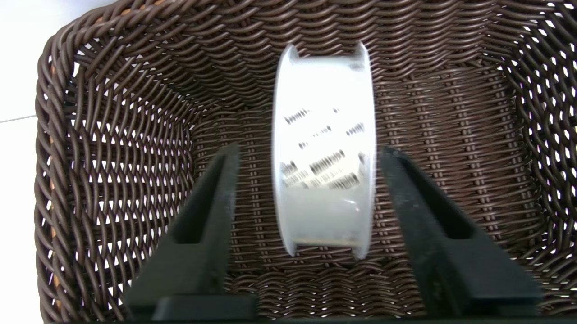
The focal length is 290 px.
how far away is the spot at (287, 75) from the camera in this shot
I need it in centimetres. ~11.7 cm
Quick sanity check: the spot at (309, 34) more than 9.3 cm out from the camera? Yes
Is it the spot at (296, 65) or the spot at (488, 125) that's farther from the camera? The spot at (488, 125)
